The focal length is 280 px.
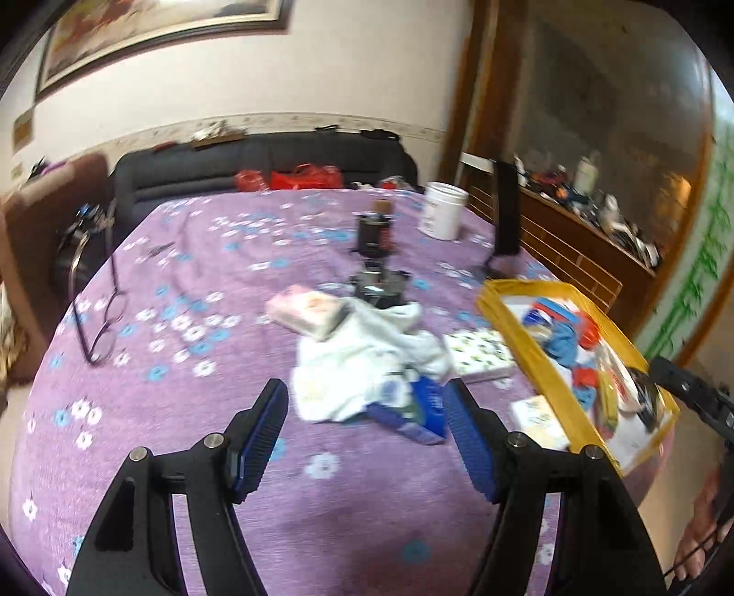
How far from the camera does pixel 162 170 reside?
3.489 feet

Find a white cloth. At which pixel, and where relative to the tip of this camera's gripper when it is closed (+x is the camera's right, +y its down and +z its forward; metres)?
[367,353], offset (0.002, 0.007, 0.130)

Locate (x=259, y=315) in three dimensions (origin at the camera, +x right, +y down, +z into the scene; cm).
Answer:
(-12.2, 0.8, 31.1)

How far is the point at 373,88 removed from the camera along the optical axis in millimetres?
1398

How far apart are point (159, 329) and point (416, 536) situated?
0.326 meters

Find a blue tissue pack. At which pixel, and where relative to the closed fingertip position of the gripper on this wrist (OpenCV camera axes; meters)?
(429, 404), offset (0.051, 0.042, 0.082)

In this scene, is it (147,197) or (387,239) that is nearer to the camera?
(387,239)

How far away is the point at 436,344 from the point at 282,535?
215 mm

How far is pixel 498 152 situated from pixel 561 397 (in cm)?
165.2

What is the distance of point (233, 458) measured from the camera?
6.6cm

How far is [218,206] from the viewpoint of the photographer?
572 mm

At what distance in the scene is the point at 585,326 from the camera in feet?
1.082

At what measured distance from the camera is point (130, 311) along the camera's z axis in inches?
10.70

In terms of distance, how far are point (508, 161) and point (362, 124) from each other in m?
0.943

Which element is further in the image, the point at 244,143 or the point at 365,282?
the point at 244,143

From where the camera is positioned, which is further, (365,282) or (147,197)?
(147,197)

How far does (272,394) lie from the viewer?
10.1 cm

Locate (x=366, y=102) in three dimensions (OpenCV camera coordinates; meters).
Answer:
(0.007, -1.320, 1.453)

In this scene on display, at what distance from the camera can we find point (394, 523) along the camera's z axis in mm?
156
